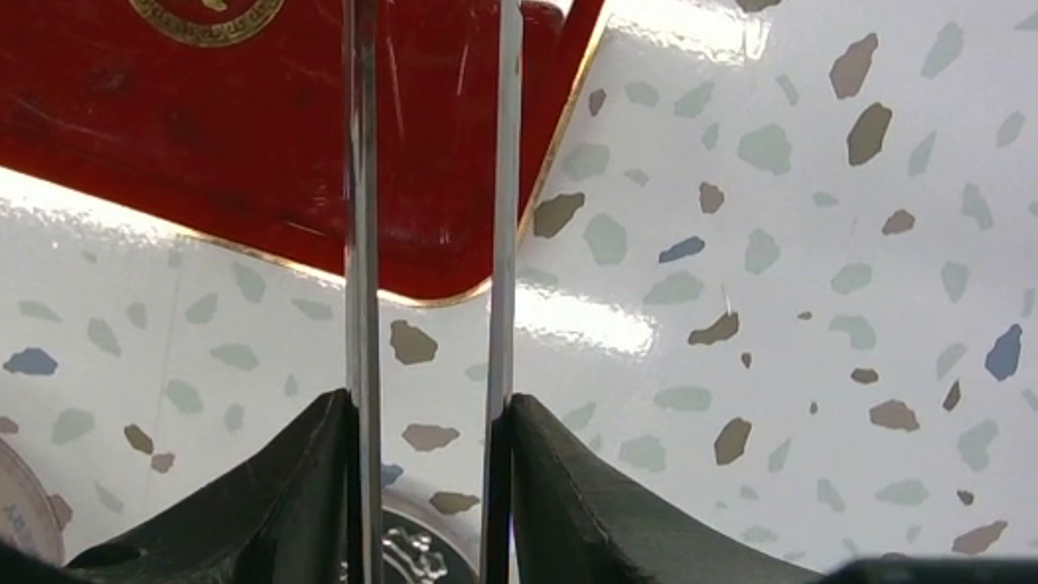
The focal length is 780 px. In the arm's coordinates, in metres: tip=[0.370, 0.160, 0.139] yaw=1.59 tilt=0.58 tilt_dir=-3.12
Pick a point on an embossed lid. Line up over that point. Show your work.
Embossed lid: at (431, 579)
Going straight down, the gripper lands at: (432, 272)
Error right in the picture ≈ -0.002 m
Error up in the picture ≈ -0.132 m
Picture right, in the arm's axes = (cos(yaw), sin(yaw)) = (cos(1.59), sin(1.59)) = (-0.019, 1.000)
Picture up, in the arm's axes = (-sin(yaw), cos(yaw)) = (-1.000, -0.019)
Move = error right × picture right + error up × picture up = -0.002 × (-0.019, 1.000) + (-0.132) × (-1.000, -0.019) = (0.132, 0.001) m
New position = tip + move = (0.370, 0.160) + (0.132, 0.001) = (0.502, 0.161) m
Distance to move = √(0.132² + 0.001²) = 0.132 m
Lined up before the move (within 0.02 m)? 0.132 ≥ 0.02, so no
